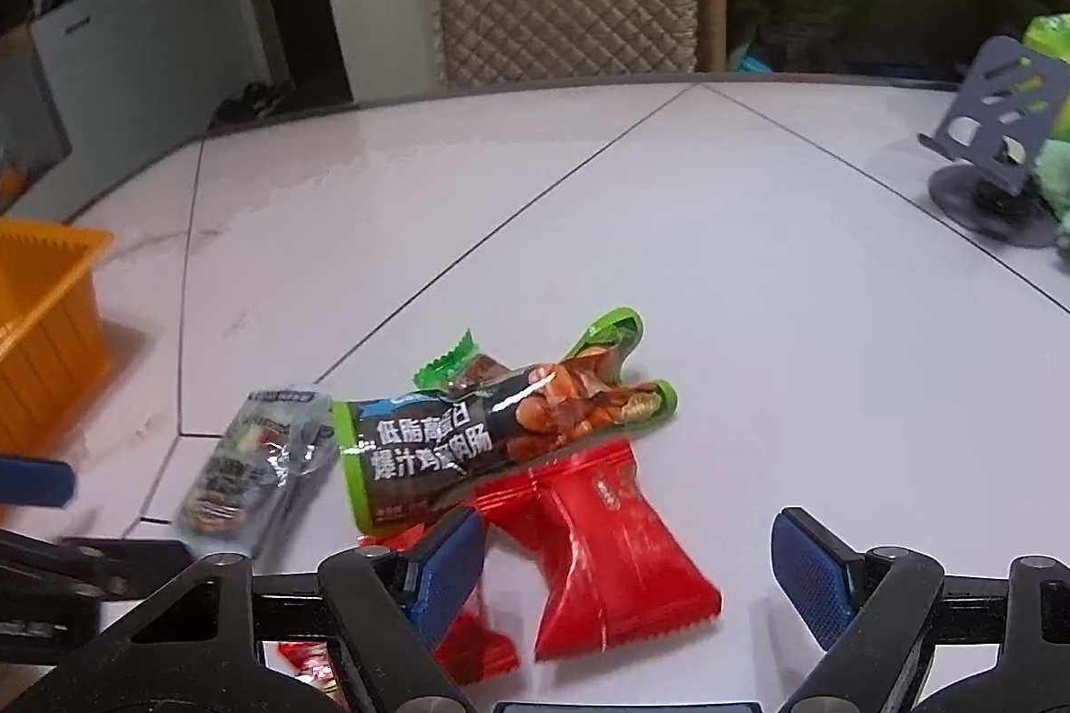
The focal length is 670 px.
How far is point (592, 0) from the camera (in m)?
0.950
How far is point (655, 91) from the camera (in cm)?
47.0
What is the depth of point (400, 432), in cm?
20.1
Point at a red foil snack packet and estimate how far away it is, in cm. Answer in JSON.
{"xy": [620, 578], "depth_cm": 16.5}
